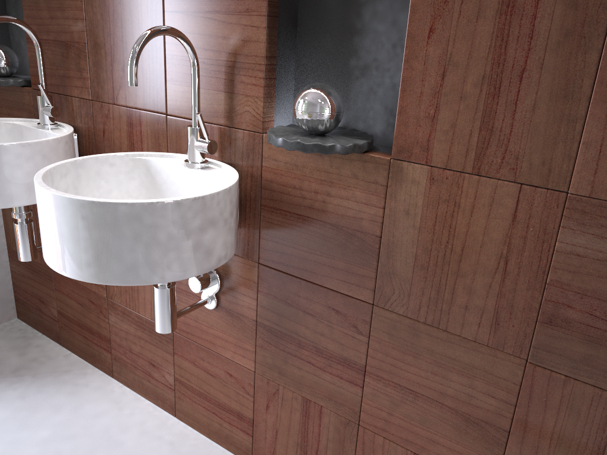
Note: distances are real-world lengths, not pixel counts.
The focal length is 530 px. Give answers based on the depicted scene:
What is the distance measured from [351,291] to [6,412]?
1233 mm

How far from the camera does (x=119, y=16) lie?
53.2 inches

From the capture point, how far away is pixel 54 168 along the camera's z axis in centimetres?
114

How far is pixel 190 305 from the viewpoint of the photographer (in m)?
1.36

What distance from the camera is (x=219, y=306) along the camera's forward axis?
141 centimetres

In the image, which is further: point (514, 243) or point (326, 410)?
point (326, 410)

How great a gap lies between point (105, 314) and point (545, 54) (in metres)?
1.51

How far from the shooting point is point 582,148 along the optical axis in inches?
32.0

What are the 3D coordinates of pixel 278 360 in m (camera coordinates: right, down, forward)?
(-0.06, 0.34, 1.33)

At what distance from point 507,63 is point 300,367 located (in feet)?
2.71

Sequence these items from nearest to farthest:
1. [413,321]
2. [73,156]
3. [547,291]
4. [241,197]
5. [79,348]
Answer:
[547,291], [413,321], [241,197], [73,156], [79,348]

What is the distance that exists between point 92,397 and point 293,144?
1.23m

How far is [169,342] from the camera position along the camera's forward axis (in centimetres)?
158

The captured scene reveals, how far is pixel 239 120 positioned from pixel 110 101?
476mm

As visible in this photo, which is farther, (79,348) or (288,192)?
(79,348)

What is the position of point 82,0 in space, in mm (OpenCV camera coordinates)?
(-598, -614, 1419)

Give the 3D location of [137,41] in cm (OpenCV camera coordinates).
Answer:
(-33, -37, 104)

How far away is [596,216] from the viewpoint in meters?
0.83

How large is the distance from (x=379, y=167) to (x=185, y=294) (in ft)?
2.39

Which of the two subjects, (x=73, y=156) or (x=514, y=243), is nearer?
(x=514, y=243)

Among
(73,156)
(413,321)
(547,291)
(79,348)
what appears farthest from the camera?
(79,348)

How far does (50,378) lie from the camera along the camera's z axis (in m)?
1.82

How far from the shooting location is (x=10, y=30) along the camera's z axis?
1865 mm
